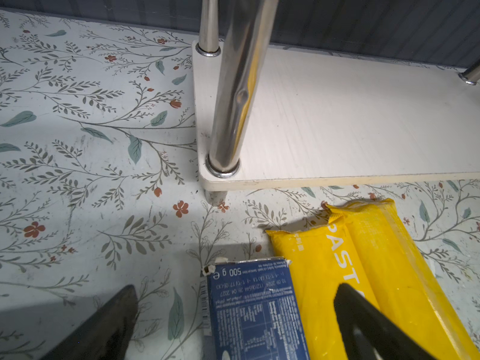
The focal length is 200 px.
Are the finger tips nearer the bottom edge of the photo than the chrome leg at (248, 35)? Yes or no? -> Yes
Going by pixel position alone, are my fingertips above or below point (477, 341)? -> Above
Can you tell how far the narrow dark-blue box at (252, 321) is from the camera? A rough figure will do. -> 0.15 metres
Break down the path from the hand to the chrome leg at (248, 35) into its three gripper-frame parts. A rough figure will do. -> 0.01 metres right; 0.10 metres up; 0.04 metres forward
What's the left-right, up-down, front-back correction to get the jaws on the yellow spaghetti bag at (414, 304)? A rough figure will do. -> 0.16 metres right; 0.09 metres down; 0.05 metres forward
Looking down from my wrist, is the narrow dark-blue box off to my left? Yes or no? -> No
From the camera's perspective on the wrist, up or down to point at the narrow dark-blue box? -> Down
